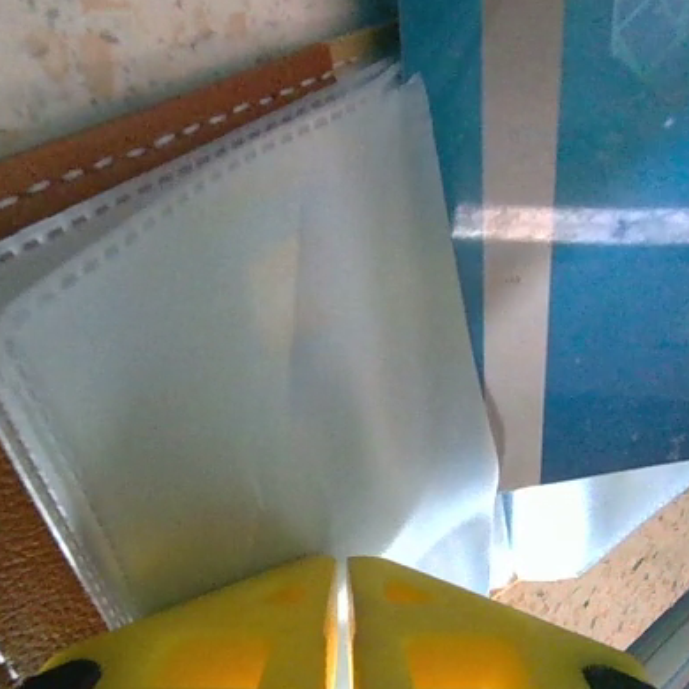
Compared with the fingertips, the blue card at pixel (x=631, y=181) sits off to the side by 35 millimetres right.
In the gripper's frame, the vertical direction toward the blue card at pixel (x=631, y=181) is up.
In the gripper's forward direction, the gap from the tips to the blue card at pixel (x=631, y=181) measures 15 millimetres.
